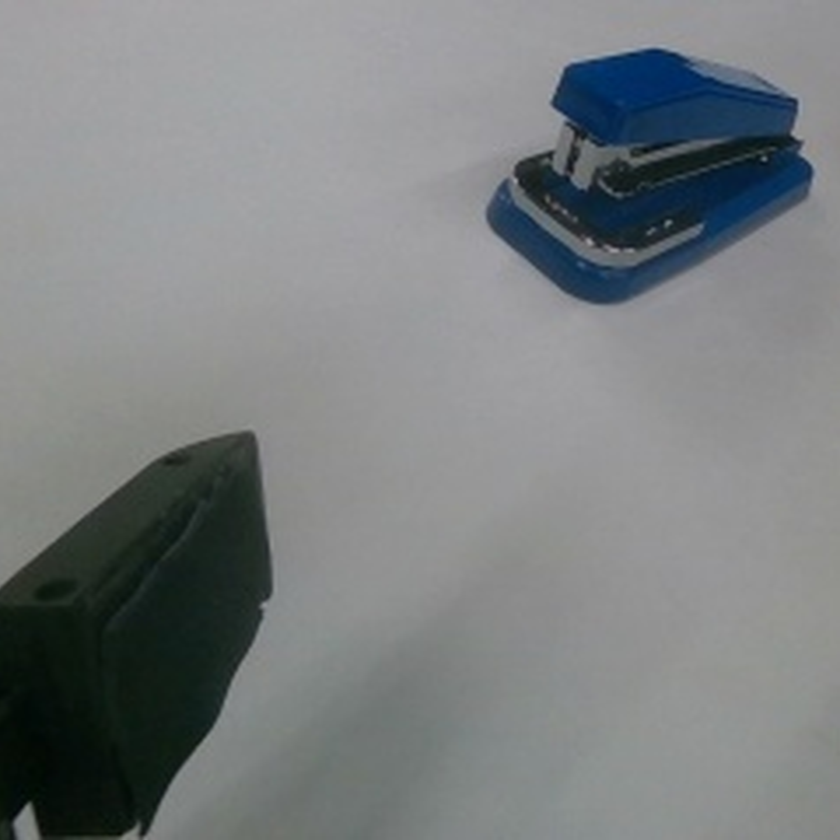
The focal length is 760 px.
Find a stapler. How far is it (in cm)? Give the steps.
Pixel: (673, 166)
Opposite edges: (506, 236), (770, 85)
Apparent span = sqrt((770 - 506)^2 + (236 - 85)^2) = 304 px
Real span ≈ 10.2 cm
Depth = focal length * real span / apparent span = 760 * 10.2 / 304 = 25.5 cm
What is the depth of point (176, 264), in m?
0.206
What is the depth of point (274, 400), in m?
0.183
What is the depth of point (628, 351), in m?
0.220
